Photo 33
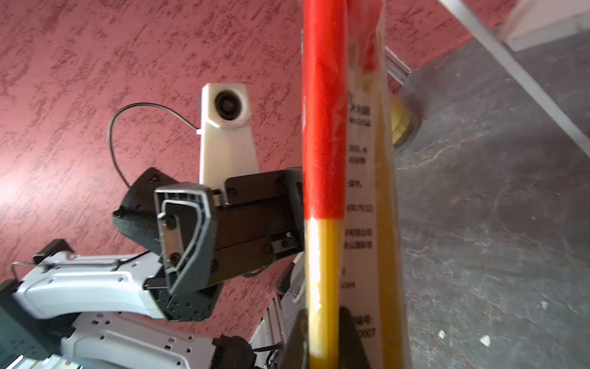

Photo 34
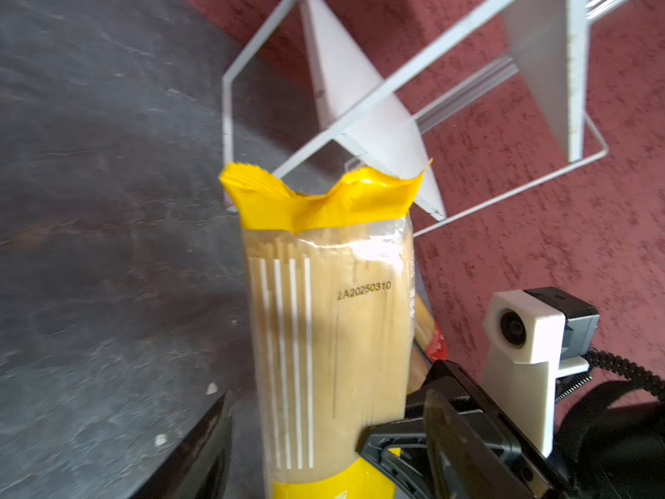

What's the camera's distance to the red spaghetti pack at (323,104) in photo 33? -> approx. 7.6 centimetres
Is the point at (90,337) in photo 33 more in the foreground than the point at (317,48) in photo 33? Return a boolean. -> false
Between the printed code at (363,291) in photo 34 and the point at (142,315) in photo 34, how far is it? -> approx. 19.9 centimetres
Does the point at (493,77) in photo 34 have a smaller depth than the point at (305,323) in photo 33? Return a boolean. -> false
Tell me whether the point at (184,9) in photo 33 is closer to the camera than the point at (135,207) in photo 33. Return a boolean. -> false
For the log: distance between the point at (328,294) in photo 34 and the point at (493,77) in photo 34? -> approx. 83.0 centimetres
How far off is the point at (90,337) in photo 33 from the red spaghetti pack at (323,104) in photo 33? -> approx. 48.5 centimetres
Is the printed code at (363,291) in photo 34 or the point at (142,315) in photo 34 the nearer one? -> the printed code at (363,291) in photo 34
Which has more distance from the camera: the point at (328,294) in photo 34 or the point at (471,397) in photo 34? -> the point at (471,397) in photo 34
